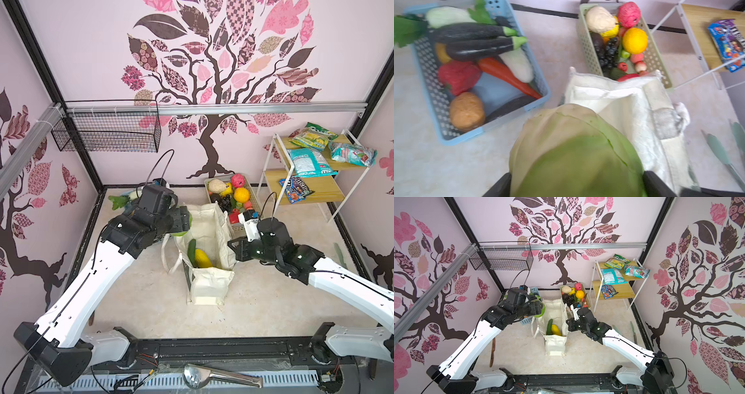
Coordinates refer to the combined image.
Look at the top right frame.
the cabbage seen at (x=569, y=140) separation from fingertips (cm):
3.3
